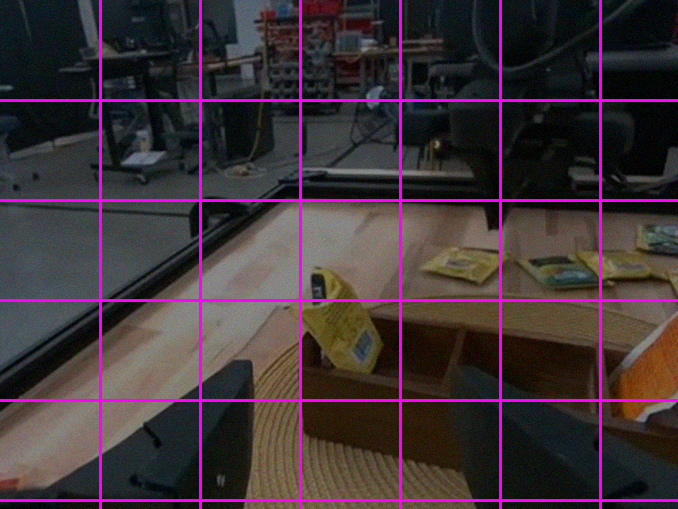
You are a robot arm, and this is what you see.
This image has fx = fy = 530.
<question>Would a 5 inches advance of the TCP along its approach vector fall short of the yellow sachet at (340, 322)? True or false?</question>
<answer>true</answer>
